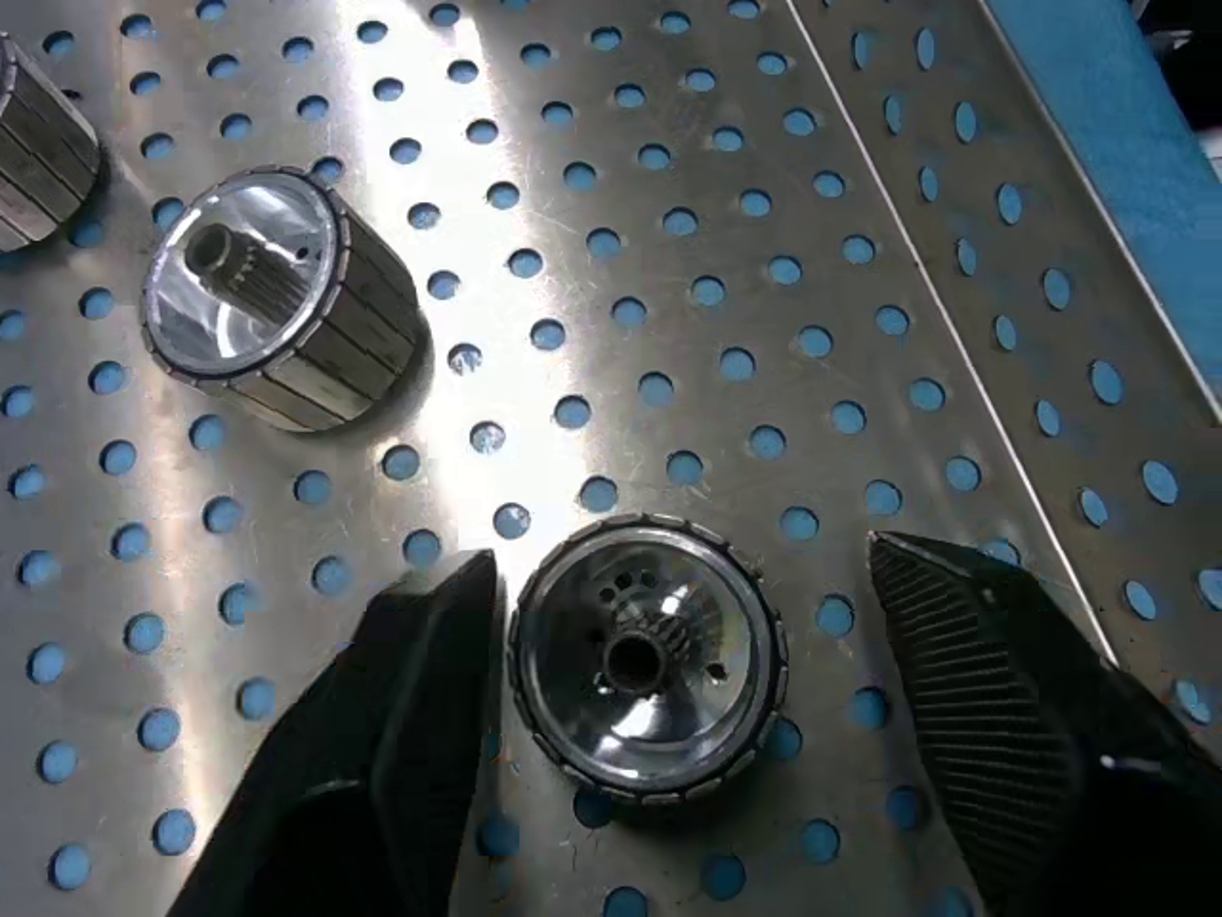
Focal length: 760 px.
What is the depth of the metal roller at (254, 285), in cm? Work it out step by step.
Physical size ≈ 4.0 cm
Edges: (183, 214), (371, 402)
Size in the image = √((371 - 183)² + (402 - 214)²) = 266 px
Distance from the camera = focal length · physical size / size in the image = 760 · 4.0 / 266 = 11.4 cm
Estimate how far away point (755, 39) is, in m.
0.14
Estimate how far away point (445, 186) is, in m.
0.13
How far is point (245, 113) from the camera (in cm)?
14.1
